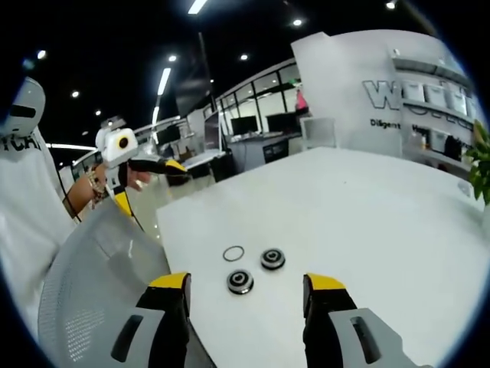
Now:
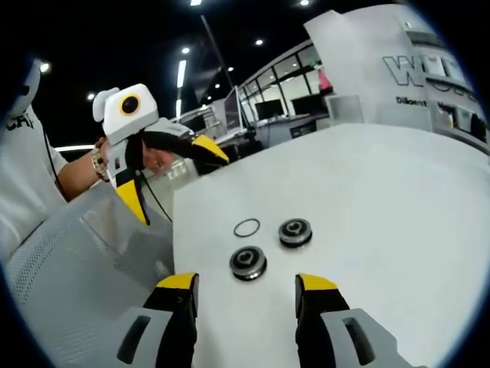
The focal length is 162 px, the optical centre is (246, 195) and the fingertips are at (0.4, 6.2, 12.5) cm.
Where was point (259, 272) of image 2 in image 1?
[248, 288]
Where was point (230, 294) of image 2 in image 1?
[227, 305]
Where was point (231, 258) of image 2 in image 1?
[227, 278]
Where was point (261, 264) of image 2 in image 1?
[250, 282]
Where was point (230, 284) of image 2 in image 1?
[226, 296]
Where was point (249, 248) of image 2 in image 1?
[240, 270]
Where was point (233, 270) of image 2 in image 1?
[228, 286]
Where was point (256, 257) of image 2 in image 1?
[247, 278]
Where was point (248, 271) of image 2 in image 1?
[241, 288]
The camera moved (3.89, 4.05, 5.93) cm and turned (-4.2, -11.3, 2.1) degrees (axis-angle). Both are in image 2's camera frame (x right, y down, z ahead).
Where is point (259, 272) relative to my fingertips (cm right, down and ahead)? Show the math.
Same point in image 1: (248, 288)
Lens distortion: noticeable, but triangulation still works here
Without the rotation = (248, 288) rotated by (4.2, 11.3, -2.1) degrees = (283, 274)
Parallax in x = 283 - 259 = 24 px
Pixels from centre = 283 - 246 = 37 px
Depth = (focal length · move right - pixels from centre · move ahead) / parallax = (162 · 3.89 - 37 · 5.93) / 24 = (630.18 - 219.41) / 24 = 410.77 / 24 = 17.1 cm
Right of the camera ≈ 1.4 cm
Down from the camera ≈ 8.7 cm
Offset = (right, down, depth) - fingertips = (1.4, 8.7, 17.1) - (0.4, 6.2, 12.5) = (1.0, 2.5, 4.6) cm
Between the fingers? no
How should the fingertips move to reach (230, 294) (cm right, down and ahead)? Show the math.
Same point in image 1: (227, 305)
Lens distortion: noticeable, but triangulation still works here
Without the rotation = (227, 305) rotated by (4.2, 11.3, -2.1) degrees = (263, 288)
Parallax in x = 263 - 230 = 33 px
Pixels from centre = 263 - 246 = 17 px
Depth = (focal length · move right - pixels from centre · move ahead) / parallax = (162 · 3.89 - 17 · 5.93) / 33 = (630.18 - 100.81) / 33 = 529.37 / 33 = 16.0 cm
Right of the camera ≈ -1.8 cm
Down from the camera ≈ 11.2 cm
Offset = (right, down, depth) - fingertips = (-1.8, 11.2, 16.0) - (0.4, 6.2, 12.5) = (-2.2, 5.0, 3.5) cm
Between the fingers? no
